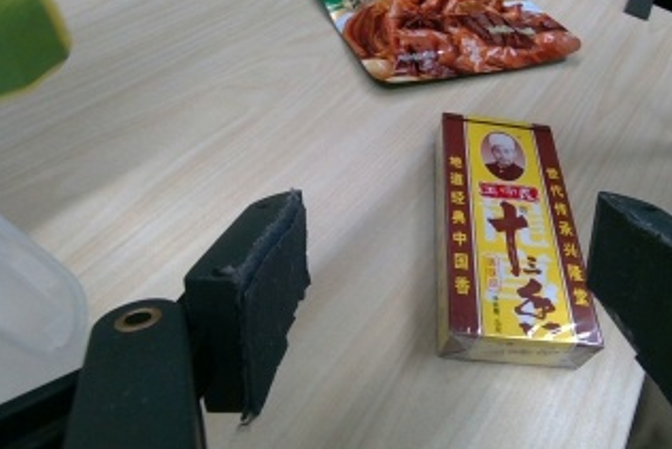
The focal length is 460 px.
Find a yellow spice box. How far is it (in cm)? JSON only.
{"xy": [515, 309], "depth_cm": 17.2}
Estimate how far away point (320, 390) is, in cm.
16.8
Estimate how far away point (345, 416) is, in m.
0.164
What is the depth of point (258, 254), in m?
0.076
